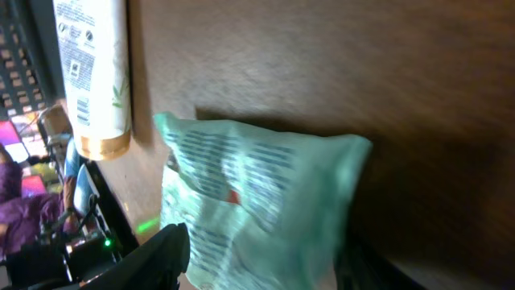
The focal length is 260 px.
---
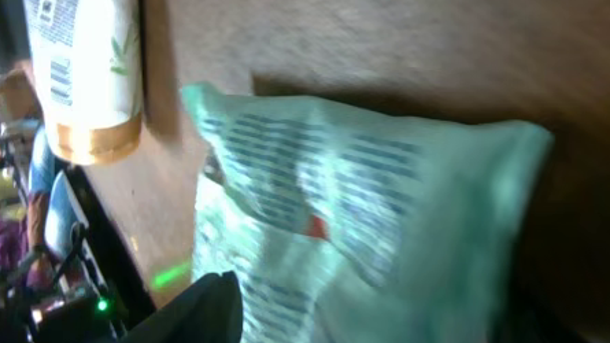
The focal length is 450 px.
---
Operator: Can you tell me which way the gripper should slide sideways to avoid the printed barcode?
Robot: Right
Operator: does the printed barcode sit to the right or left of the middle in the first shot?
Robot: Left
